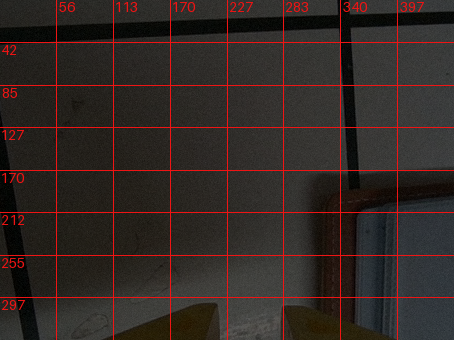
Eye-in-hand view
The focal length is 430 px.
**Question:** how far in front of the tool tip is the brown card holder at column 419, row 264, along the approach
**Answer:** Roughly 3.7 centimetres.

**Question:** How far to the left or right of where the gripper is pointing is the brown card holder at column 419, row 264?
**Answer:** Right 5.3 centimetres.

